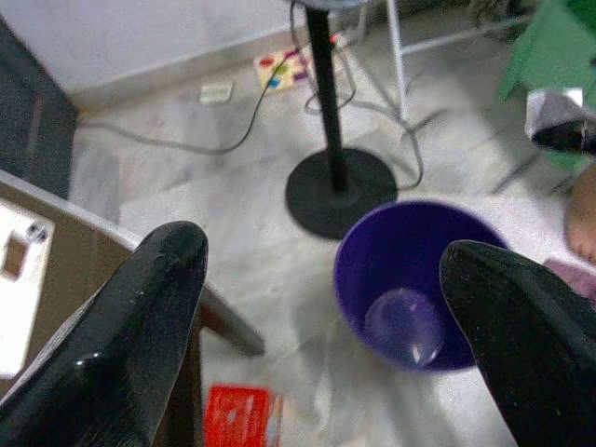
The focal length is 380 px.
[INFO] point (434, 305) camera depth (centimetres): 79
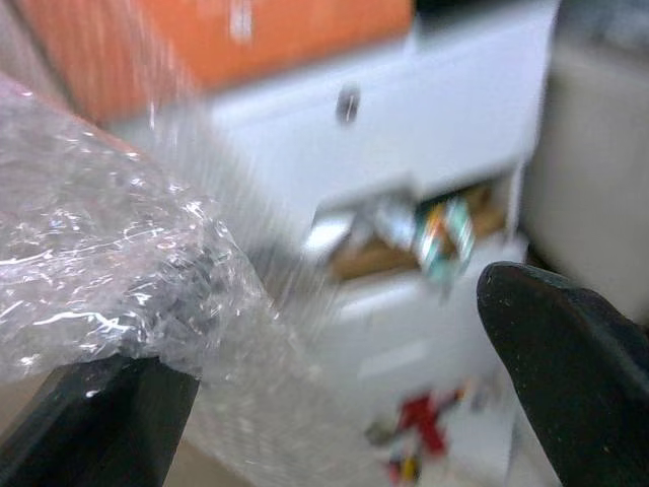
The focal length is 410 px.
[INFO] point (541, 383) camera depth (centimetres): 8
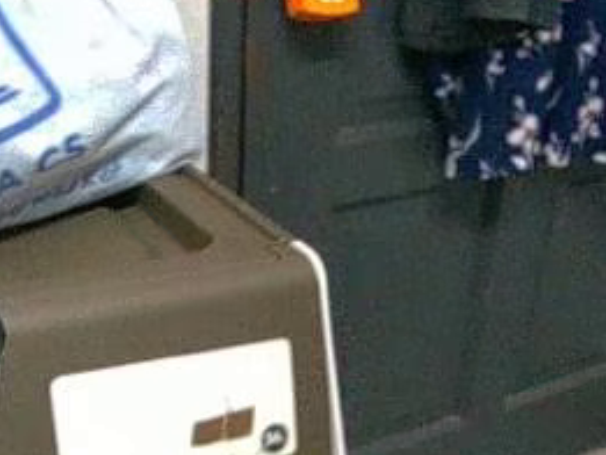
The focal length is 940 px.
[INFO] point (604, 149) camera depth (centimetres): 114
